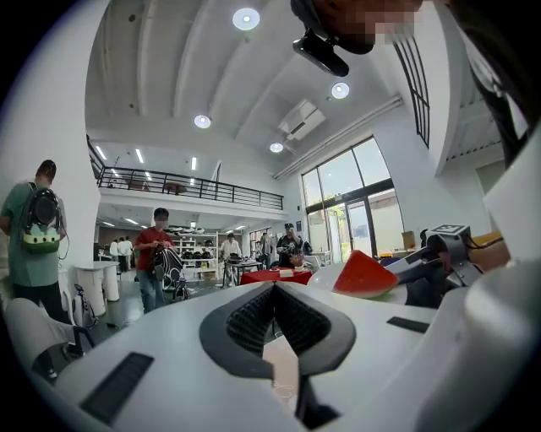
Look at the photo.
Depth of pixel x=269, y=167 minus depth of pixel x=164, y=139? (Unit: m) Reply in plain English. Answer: Pixel x=269, y=167 is farther by 2.38 m.
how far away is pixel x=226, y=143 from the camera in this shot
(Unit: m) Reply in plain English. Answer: About 5.08 m.
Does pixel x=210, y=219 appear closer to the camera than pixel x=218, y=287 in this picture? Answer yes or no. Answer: no
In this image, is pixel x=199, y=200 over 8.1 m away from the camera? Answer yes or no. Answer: no
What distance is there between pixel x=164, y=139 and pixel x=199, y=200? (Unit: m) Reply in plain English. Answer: Somewhere around 3.26 m.
